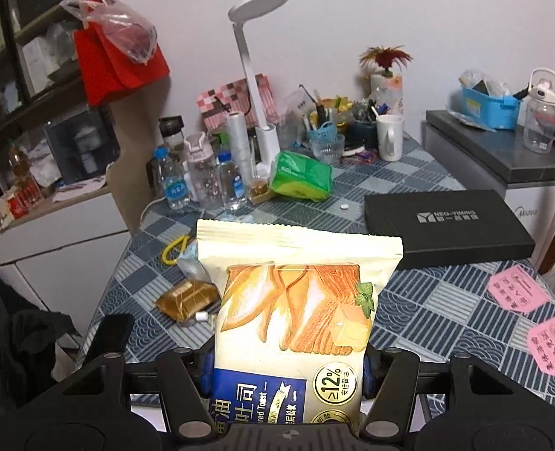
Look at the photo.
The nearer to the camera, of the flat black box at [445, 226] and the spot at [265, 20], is the flat black box at [445, 226].
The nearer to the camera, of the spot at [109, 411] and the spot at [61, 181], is the spot at [109, 411].
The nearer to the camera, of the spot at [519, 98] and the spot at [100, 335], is the spot at [100, 335].
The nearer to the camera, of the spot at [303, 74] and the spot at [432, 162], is the spot at [432, 162].
